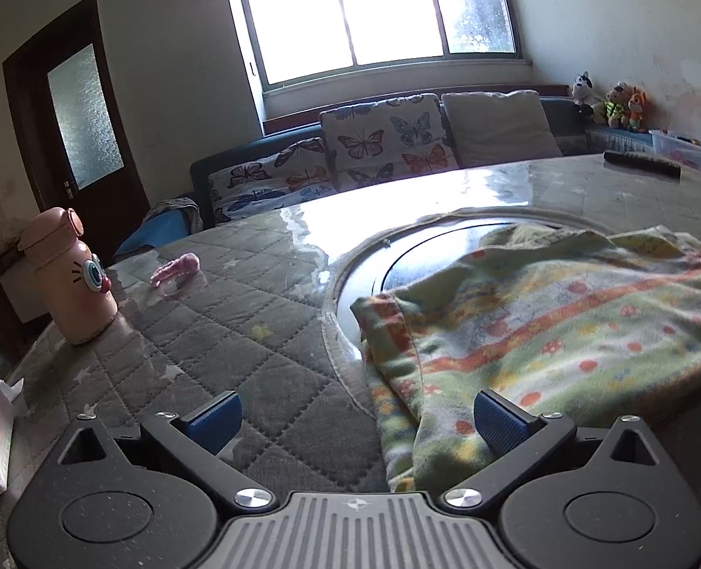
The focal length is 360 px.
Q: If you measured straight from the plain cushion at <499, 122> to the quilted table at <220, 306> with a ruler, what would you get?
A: 71.2in
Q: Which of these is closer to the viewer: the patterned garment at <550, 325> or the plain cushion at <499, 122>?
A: the patterned garment
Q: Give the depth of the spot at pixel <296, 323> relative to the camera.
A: 10.6in
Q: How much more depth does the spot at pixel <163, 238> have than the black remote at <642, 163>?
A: 31.6in
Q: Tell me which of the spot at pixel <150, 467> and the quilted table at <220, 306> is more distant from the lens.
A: the quilted table at <220, 306>
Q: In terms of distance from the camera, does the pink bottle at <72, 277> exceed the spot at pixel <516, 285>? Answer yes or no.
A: yes
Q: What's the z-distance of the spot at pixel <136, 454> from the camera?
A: 3.1in
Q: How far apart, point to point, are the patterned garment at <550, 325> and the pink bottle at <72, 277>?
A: 16.9in
